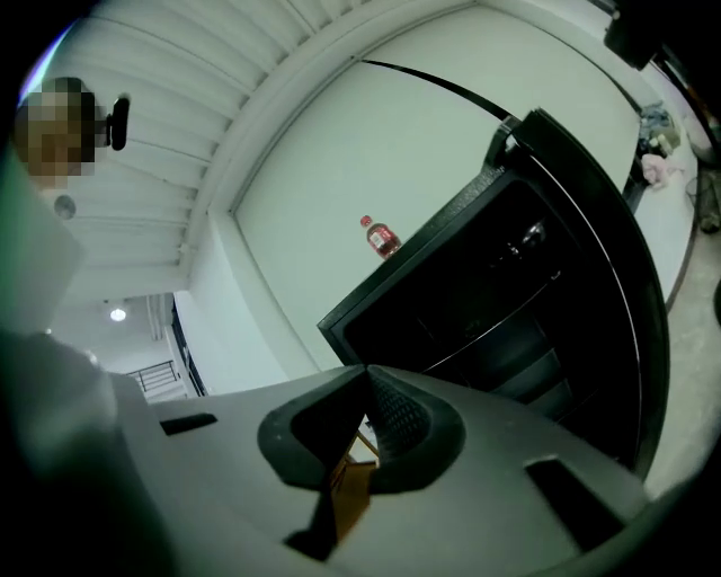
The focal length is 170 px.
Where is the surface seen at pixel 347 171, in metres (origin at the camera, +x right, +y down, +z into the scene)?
(-0.087, -0.615, 0.826)

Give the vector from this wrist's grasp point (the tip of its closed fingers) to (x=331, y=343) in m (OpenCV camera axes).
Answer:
(-0.044, 0.041, 0.158)

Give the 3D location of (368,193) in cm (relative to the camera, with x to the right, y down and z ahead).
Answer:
(2.7, -45.4, 78.5)

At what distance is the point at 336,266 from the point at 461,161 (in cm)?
78.6

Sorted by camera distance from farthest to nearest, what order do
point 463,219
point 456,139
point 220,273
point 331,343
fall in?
1. point 220,273
2. point 456,139
3. point 331,343
4. point 463,219

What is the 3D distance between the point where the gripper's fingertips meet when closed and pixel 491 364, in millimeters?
523

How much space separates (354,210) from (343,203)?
0.084 m

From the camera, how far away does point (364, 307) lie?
234 millimetres

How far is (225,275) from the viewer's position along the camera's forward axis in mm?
1090

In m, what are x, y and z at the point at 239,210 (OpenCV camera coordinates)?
(-1.170, -0.704, 1.322)

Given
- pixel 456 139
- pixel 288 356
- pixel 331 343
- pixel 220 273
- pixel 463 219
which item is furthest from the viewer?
pixel 220 273

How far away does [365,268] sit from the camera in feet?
2.691

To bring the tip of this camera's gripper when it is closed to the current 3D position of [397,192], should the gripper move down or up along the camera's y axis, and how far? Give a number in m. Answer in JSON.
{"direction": "up", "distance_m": 0.484}

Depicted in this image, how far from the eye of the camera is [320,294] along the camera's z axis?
949mm

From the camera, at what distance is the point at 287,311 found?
42.62 inches

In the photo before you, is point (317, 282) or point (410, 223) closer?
point (410, 223)

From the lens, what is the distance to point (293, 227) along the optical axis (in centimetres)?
101.1

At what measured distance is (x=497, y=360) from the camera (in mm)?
400

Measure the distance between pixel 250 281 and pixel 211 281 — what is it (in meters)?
0.583

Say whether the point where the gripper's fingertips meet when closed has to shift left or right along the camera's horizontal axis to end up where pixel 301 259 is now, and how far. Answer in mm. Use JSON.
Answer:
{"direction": "left", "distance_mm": 371}

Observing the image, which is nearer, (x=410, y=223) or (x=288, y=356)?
(x=410, y=223)

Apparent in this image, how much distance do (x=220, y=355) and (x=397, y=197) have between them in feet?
6.443

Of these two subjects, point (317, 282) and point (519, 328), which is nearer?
point (519, 328)

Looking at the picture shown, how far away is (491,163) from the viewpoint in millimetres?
148

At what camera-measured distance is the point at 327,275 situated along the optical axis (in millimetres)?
919

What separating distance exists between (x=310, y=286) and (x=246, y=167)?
1339 millimetres

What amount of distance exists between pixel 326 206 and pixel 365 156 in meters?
0.349
